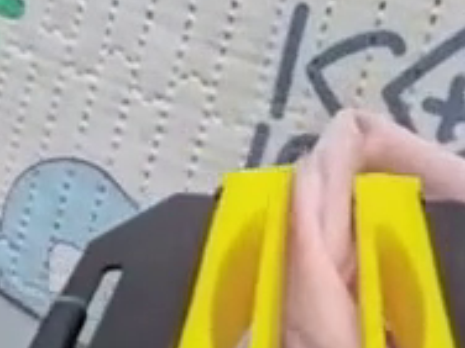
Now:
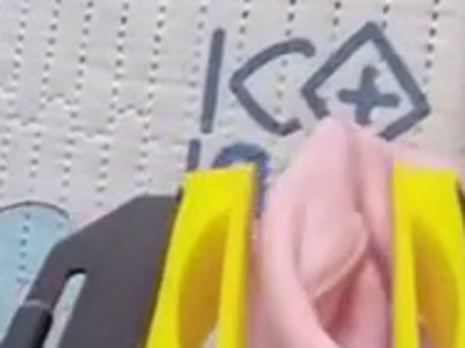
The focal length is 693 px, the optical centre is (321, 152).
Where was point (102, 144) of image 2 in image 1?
[159, 110]
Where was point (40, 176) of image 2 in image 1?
[90, 133]
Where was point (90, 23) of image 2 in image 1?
out of view
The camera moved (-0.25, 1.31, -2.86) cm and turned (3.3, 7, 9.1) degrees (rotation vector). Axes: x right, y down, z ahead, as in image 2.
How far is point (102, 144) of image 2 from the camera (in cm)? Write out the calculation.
Match in image 1: (159, 110)
Lens distortion: too large to triangulate
Depth by eye: about 25.5 cm
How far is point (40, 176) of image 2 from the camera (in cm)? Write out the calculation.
Match in image 1: (90, 133)
Lens distortion: too large to triangulate
Depth by eye: about 26.4 cm
